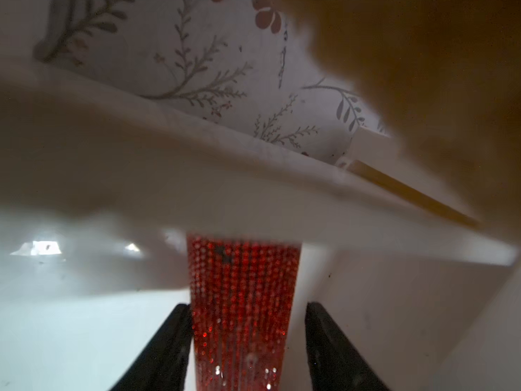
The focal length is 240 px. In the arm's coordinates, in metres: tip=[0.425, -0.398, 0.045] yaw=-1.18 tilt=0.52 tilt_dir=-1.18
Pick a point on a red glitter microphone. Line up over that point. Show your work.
Red glitter microphone: at (243, 298)
Spot straight below the gripper: (219, 252)
Gap right in the image: about -0.008 m, after correcting for the viewing angle (in raw pixels, the point is right of the landing spot)
Gap up in the image: about 0.022 m, after correcting for the viewing angle (in raw pixels, the point is below the landing spot)
Image right, in the arm's axes = (cos(yaw), sin(yaw)) = (cos(-1.18), sin(-1.18)) = (0.381, -0.925)
Image up, in the arm's axes = (-sin(yaw), cos(yaw)) = (0.925, 0.381)
Move = gap right * image right + gap up * image up = -0.008 * (0.381, -0.925) + 0.022 * (0.925, 0.381) = (0.017, 0.016) m
New position = tip + move = (0.425, -0.398) + (0.017, 0.016) = (0.442, -0.382) m
Distance to move = sqrt(0.017^2 + 0.016^2) = 0.023 m
Lined up before moving (within 0.02 m)? 0.023 >= 0.02, so no
